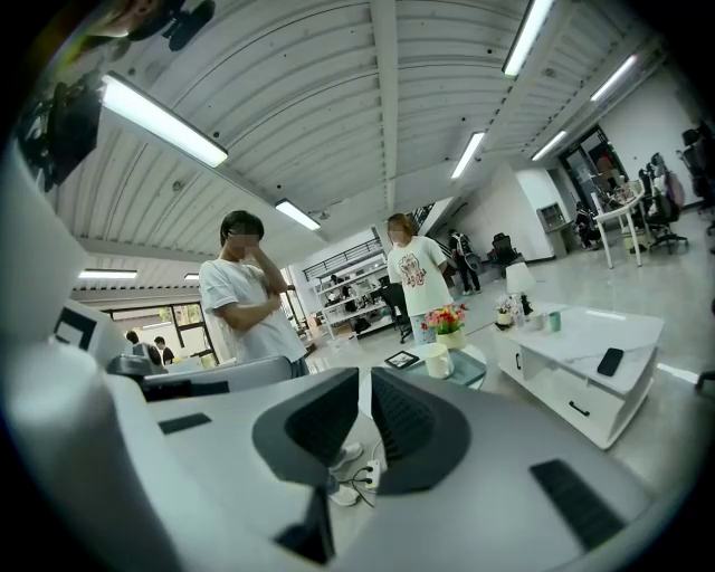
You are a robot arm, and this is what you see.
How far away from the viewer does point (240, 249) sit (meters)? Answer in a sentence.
I'd estimate 0.70 metres.

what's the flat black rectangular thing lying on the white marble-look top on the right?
a smartphone

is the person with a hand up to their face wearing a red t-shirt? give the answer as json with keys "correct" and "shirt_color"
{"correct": false, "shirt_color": "white"}

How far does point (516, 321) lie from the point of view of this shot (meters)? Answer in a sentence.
I'd say 0.84 metres.

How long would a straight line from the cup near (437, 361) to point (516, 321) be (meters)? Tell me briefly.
approx 0.83 metres

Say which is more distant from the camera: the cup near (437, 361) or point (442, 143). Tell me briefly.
Probably point (442, 143).

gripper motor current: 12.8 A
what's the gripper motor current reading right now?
the gripper motor current is 12.8 A.

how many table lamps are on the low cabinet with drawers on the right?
there's one table lamp on it.

